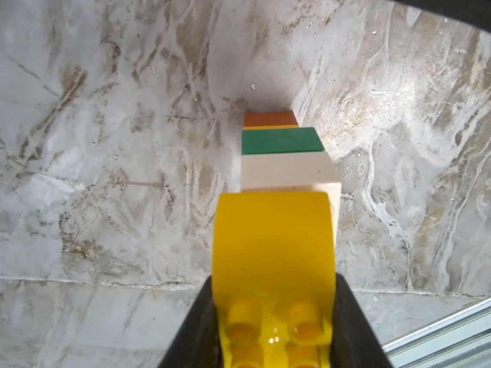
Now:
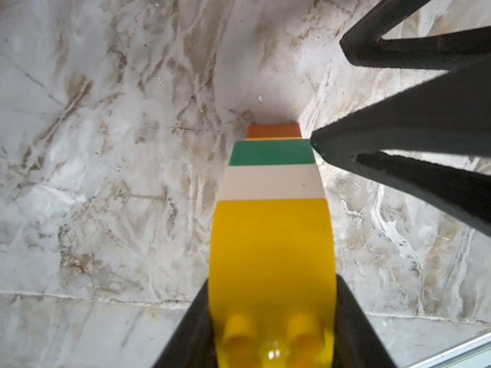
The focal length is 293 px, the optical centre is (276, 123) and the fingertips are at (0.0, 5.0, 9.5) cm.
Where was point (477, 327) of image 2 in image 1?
[463, 300]
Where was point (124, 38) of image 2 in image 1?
[117, 28]
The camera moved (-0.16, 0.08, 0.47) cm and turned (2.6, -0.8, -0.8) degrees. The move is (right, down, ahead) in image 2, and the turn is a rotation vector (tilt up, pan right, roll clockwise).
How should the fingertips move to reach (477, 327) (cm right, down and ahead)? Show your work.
In image 1: (463, 300)
Lens distortion: small
Corrected for the turn = (463, 300) rotated by (-2.6, 0.8, 0.8) degrees = (472, 323)
Shift in x = 472 − 477 = -5 px, too small to triangulate
Depth ≈ 24.7 cm
Right of the camera ≈ 17.1 cm
Down from the camera ≈ 16.1 cm
Offset = (right, down, depth) − fingertips = (17.1, 16.1, 24.7) − (0.0, 5.0, 9.5) = (17.1, 11.1, 15.2) cm
Would closing now pinch that exact spot? no
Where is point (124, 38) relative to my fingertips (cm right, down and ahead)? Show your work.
In image 1: (117, 28)
Lens distortion: small
Corrected for the turn = (117, 28) rotated by (-2.6, 0.8, 0.8) degrees = (126, 41)
Shift in y = 41 − 38 = 3 px, too small to triangulate
Depth ≈ 16.3 cm
Right of the camera ≈ -8.4 cm
Down from the camera ≈ -4.5 cm
Offset = (right, down, depth) − fingertips = (-8.4, -4.5, 16.3) − (0.0, 5.0, 9.5) = (-8.4, -9.5, 6.8) cm
Would closing now pinch that exact spot? no
